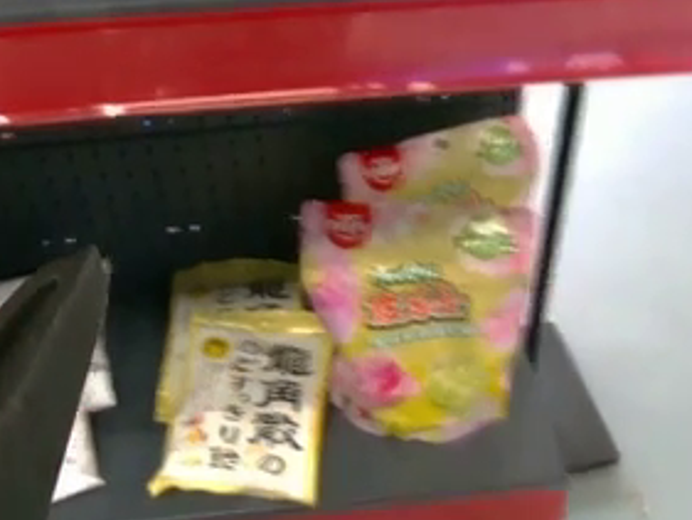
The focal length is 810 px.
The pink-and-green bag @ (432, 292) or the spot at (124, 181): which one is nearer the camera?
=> The pink-and-green bag @ (432, 292).
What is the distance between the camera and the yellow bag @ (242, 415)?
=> Around 68.2 centimeters.
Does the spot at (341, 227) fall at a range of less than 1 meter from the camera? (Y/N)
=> Y
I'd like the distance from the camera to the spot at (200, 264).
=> That's 84.2 centimeters.
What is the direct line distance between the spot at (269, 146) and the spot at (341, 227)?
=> Around 19.9 centimeters, point to point.
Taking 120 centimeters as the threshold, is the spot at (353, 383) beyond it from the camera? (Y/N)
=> N
